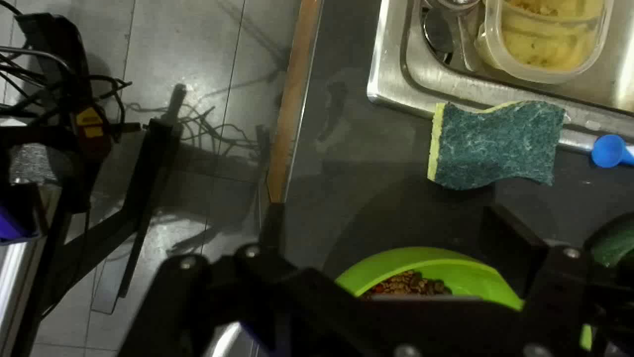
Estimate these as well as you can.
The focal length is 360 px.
The breadth of the sponge at (x=495, y=144) is about 6 centimeters.
The physical length of the sponge at (x=495, y=144) comes to roughly 11 centimeters.
Looking at the bowl at (x=406, y=259) and the sponge at (x=495, y=144), what sits nearer the lens is the bowl.
The distance of the sponge at (x=495, y=144) from the bowl at (x=406, y=259) is about 13 centimeters.
